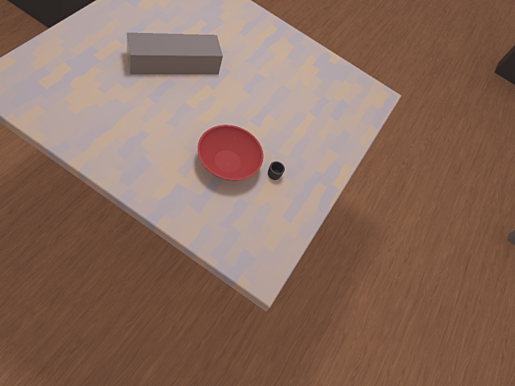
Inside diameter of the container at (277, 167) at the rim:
27 mm
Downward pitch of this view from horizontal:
57°
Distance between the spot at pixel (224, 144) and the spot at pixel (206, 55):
216 mm
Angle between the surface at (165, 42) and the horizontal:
0°
